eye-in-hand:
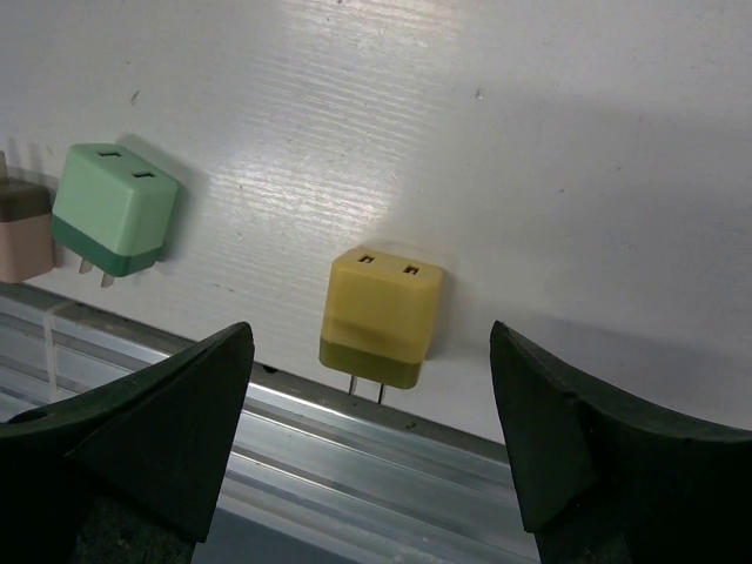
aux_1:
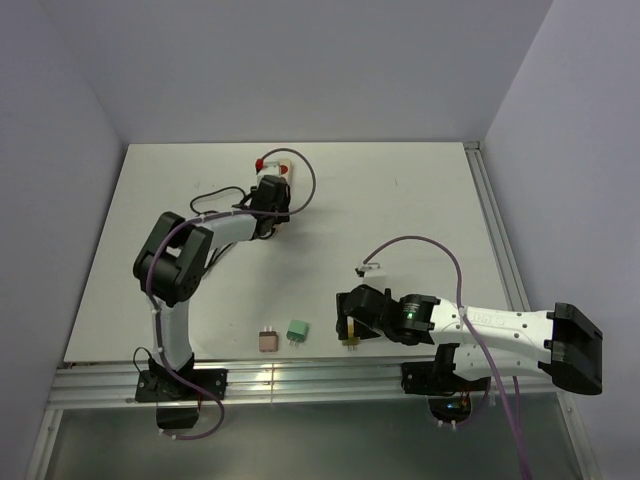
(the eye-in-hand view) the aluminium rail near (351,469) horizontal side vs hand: Left.
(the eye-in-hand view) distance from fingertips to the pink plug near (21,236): 0.182 meters.
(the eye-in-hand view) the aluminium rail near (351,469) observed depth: 0.228 meters.
